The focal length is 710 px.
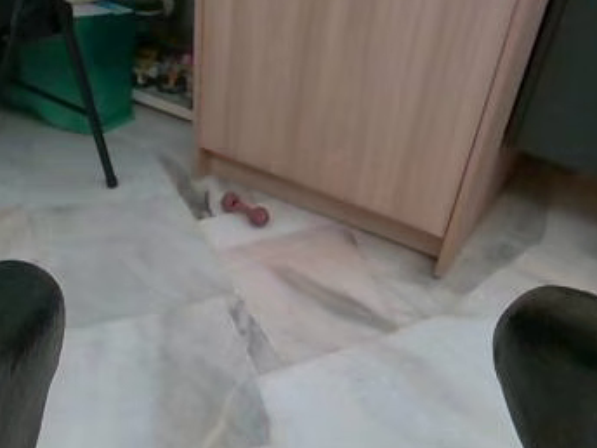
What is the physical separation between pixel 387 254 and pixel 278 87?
0.376 metres

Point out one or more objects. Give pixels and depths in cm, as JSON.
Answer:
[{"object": "grey-veined marble tile floor", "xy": [183, 389], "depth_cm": 102.3}]

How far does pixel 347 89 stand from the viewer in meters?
1.236

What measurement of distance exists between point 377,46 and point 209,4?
327mm

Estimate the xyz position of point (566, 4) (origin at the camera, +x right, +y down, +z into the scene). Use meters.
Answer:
(0.417, -0.341, 1.172)

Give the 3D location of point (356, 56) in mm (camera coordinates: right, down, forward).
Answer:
(92, -274, 1203)

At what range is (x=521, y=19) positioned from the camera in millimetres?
1077

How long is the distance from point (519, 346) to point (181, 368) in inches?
39.55

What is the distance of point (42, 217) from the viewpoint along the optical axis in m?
1.321

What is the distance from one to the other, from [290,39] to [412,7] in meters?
0.224

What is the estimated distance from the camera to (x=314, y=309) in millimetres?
1209

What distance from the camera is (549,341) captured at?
91 mm

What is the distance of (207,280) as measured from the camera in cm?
123.6

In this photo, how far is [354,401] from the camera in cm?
105.2

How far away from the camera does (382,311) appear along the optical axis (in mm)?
1229

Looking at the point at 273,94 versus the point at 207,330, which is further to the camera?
the point at 273,94

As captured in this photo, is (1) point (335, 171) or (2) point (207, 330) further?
(1) point (335, 171)

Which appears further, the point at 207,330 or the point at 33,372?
the point at 207,330
